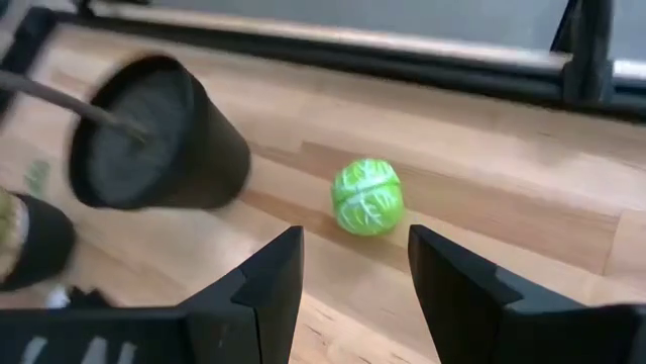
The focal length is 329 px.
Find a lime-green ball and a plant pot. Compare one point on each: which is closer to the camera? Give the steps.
Lime-green ball: at (370, 196), depth ≈ 21.3 cm
Plant pot: at (153, 139), depth ≈ 23.7 cm
Comparison: 21.3 < 23.7
Closer to the camera: lime-green ball
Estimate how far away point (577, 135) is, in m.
0.22
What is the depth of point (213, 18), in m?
0.38
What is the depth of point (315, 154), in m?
0.28
